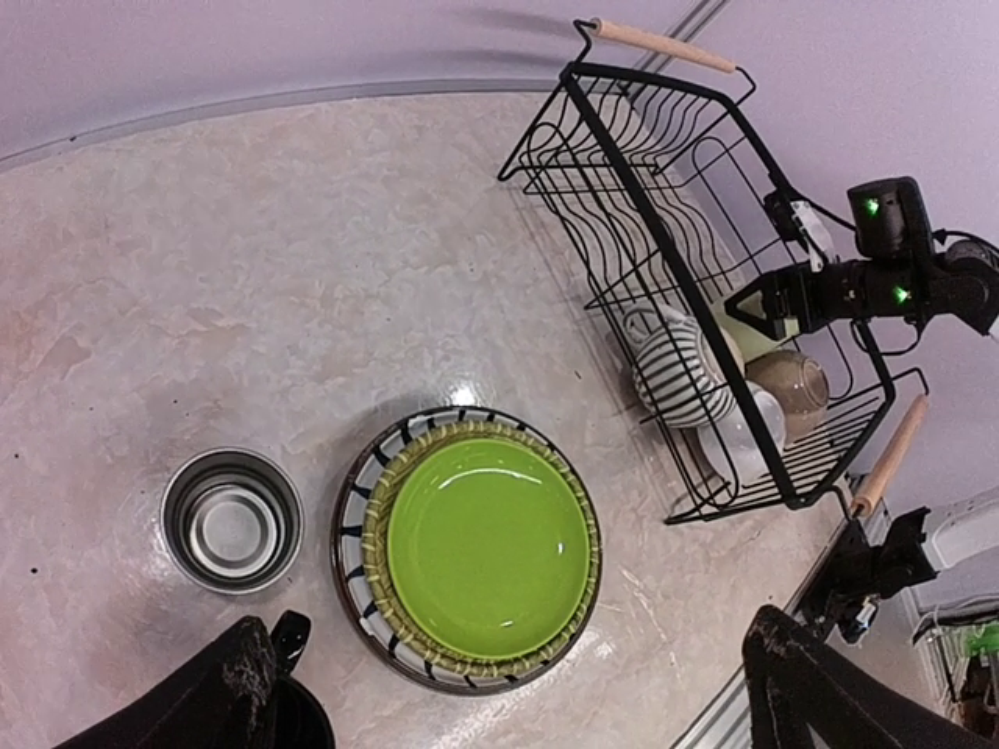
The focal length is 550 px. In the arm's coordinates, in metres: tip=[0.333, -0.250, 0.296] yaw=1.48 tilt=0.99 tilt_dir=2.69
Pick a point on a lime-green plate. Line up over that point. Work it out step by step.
Lime-green plate: at (487, 526)
Going straight down, the gripper lands at: (305, 621)
Gap right in the picture: about 0.116 m
Gap up in the picture: about 0.070 m
Picture right, in the arm's axes = (cos(yaw), sin(yaw)) = (cos(1.48), sin(1.48)) = (0.091, 0.996)
Picture up, in the arm's axes = (-sin(yaw), cos(yaw)) = (-0.996, 0.091)
Move = gap right * picture right + gap up * picture up = 0.116 * (0.091, 0.996) + 0.070 * (-0.996, 0.091) = (-0.059, 0.122) m
Target = tip + move = (0.333, -0.250) + (-0.059, 0.122) = (0.274, -0.128) m
Distance to move = sqrt((-0.059)^2 + 0.122^2) = 0.136 m
Lined up already (within 0.02 m)? 0.136 >= 0.02, so no
